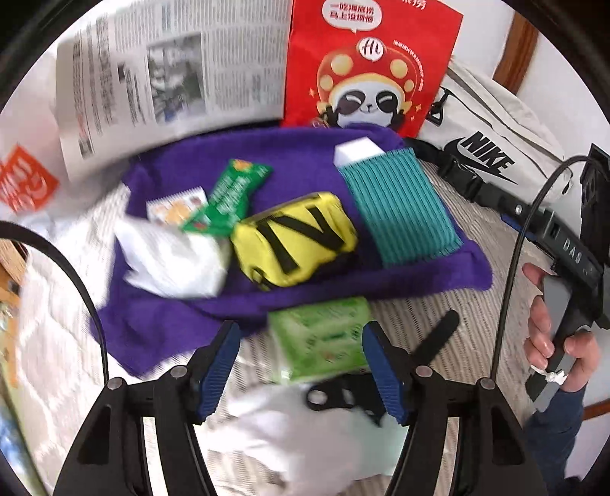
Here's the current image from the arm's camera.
closer: the spot at x=146, y=168 or the spot at x=497, y=193	The spot at x=146, y=168
the spot at x=254, y=88 z-depth	209 mm
Euclidean the spot at x=497, y=193–the spot at x=254, y=88	397 mm
closer to viewer the spot at x=131, y=218 vs the spot at x=405, y=124	The spot at x=131, y=218
the spot at x=251, y=343 z distance from camera	170 mm
the spot at x=424, y=401 camera distance	58 mm
straight-line distance the spot at x=146, y=168 to the spot at x=131, y=218	89 mm
the spot at x=251, y=343 ↔ the spot at x=405, y=124 distance	364 mm
